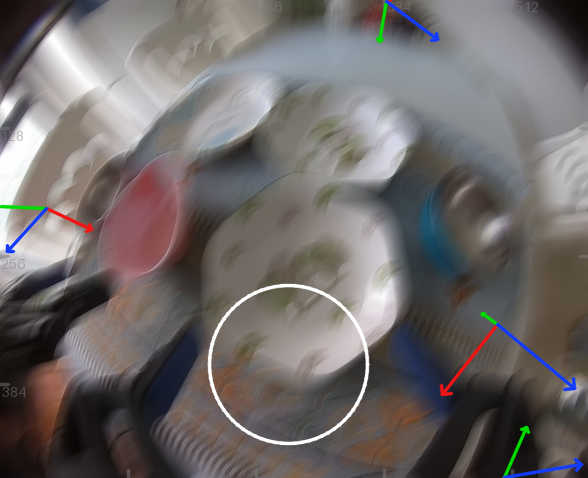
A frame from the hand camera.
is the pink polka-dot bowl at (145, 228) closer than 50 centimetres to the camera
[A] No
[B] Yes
[B]
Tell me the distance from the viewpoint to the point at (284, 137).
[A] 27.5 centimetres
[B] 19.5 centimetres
[A]
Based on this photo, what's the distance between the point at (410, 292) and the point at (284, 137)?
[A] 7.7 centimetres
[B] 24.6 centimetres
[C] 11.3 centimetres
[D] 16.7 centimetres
[B]
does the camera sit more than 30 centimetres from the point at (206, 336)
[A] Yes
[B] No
[B]
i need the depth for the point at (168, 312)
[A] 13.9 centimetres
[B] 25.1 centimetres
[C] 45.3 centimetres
[B]
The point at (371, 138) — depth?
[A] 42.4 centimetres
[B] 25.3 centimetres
[B]
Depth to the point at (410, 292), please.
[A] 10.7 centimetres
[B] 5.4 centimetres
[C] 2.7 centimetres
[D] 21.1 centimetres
[D]
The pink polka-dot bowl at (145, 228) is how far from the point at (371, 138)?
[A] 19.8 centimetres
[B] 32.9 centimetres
[B]
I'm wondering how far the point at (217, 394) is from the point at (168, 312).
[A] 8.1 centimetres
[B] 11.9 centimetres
[B]
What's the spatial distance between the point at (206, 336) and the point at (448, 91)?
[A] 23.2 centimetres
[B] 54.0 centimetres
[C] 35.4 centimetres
[B]
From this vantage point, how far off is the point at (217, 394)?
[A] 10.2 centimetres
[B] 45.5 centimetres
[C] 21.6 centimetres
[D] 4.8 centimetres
[C]
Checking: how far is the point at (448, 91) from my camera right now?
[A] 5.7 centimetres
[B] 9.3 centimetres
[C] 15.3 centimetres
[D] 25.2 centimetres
[D]
